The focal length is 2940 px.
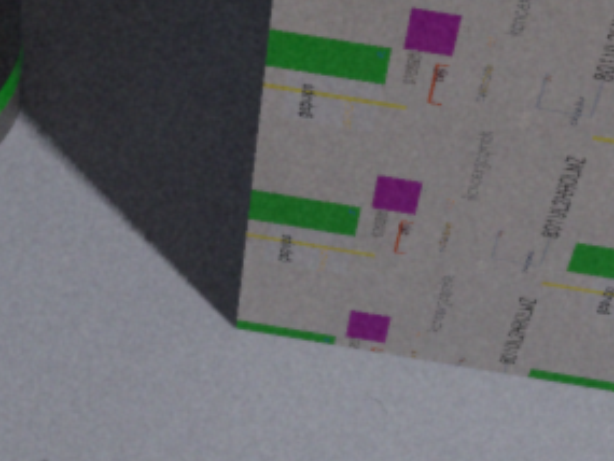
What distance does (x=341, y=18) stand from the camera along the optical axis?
1.739ft

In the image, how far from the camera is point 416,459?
65.6 centimetres

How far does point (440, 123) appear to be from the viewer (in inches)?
22.09

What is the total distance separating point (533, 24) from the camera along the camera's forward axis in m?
0.522

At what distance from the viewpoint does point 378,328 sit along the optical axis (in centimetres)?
65.3
